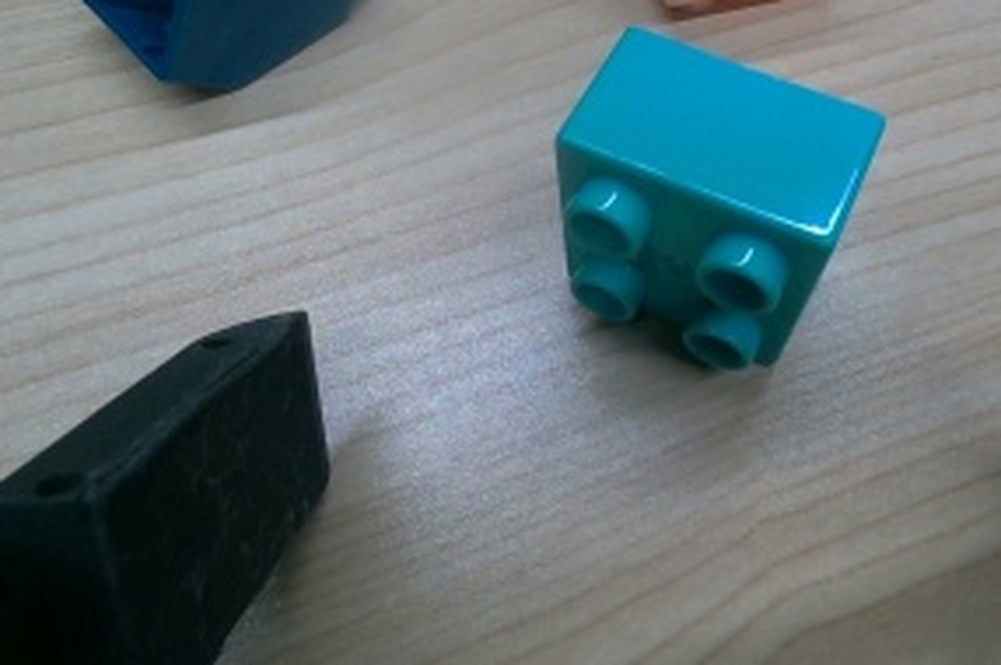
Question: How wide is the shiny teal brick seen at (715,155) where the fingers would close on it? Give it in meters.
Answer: Around 0.031 meters across.

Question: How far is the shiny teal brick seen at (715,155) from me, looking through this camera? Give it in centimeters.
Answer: I'd say 8.1 centimeters.

